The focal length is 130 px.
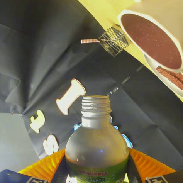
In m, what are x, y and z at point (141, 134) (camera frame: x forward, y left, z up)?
(0.556, -0.248, -0.239)

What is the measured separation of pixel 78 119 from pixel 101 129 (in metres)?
0.742

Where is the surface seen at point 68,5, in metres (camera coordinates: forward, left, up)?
(0.681, 0.172, 0.692)

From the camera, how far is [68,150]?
0.108 m

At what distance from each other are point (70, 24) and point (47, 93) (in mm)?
704

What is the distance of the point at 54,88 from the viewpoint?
1.060 metres

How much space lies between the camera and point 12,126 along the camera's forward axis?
3.991 feet

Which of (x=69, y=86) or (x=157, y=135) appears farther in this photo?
(x=69, y=86)

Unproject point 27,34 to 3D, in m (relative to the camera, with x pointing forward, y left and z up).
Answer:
(0.768, 0.474, 0.487)

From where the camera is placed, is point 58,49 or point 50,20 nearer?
point 50,20

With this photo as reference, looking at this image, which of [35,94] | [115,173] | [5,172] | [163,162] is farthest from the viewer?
[35,94]

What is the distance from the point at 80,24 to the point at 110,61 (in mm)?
435

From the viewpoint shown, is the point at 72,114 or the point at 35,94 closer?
the point at 72,114

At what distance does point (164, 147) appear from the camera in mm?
469

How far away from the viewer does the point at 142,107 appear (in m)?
0.588

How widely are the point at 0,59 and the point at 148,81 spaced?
3.529 feet

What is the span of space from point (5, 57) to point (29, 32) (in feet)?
0.978

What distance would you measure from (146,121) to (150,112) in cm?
4.9

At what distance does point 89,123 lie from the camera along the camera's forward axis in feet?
0.365

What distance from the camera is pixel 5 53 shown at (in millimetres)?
788

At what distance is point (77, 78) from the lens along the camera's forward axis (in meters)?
0.912

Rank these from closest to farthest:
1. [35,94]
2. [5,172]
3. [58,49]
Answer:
[5,172]
[58,49]
[35,94]

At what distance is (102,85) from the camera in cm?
76.6
